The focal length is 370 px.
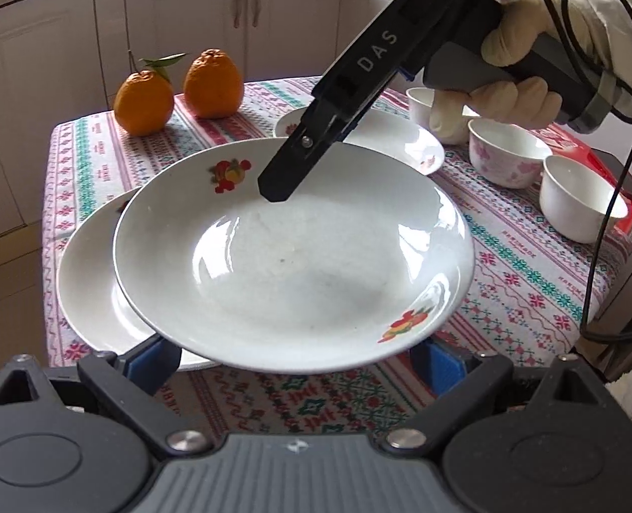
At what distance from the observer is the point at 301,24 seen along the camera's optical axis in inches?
43.73

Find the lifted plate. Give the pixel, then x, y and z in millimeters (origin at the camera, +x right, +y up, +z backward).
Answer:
(296, 257), at (-9, 0, -184)

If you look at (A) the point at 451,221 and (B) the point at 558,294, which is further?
(B) the point at 558,294

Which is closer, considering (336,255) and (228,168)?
(336,255)

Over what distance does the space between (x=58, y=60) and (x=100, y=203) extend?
31.68 inches

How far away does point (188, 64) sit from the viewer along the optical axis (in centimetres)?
98.0

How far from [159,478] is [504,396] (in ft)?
0.280

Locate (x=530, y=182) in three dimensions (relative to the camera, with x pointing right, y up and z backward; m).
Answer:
(0.246, 0.082, -0.370)

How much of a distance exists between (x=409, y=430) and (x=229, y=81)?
0.460m

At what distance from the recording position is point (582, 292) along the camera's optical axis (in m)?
0.269

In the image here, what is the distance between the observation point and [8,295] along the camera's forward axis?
2.800 feet

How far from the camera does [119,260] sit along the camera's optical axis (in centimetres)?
13.9

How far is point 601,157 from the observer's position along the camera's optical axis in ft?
1.805

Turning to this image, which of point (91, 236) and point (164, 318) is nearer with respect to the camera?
point (164, 318)

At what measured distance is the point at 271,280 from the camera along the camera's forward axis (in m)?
0.173

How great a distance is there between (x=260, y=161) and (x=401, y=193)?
0.290 ft

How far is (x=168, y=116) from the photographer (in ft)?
1.366

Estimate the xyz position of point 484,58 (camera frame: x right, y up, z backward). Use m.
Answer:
(0.094, 0.106, -0.169)

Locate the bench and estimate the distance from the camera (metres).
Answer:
(527,267), 0.292 metres
